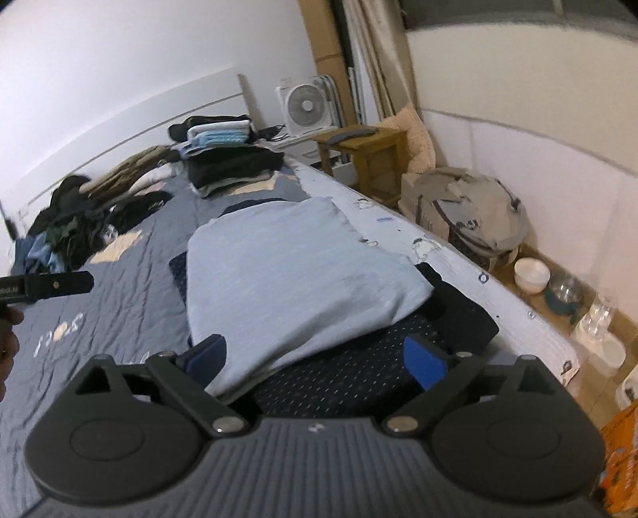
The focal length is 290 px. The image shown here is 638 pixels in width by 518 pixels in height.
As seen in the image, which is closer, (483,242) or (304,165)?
(483,242)

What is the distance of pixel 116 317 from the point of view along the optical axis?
18.95 inches

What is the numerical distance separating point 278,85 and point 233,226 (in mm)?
1621

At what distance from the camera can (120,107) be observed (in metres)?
1.327

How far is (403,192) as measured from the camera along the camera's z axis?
3.413ft

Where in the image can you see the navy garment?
(343, 371)

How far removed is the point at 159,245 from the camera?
0.698 m

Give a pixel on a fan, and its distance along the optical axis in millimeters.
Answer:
(305, 106), 1541 millimeters

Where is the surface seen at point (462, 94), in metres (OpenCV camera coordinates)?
(0.568, -0.672, 0.903)

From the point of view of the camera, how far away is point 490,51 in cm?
68.2

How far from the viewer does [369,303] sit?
292 mm

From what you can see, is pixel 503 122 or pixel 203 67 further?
pixel 203 67

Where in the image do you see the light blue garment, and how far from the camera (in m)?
[295, 279], 0.332 m

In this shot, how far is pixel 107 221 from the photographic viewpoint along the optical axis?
0.899m

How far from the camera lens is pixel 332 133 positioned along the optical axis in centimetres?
120.5

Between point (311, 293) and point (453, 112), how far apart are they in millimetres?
1099

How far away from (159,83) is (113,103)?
321mm

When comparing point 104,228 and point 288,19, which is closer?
point 104,228

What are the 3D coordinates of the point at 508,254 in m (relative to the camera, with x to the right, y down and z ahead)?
(0.583, -0.042, 0.766)

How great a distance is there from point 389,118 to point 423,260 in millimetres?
938

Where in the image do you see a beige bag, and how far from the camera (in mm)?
(463,211), 755 mm
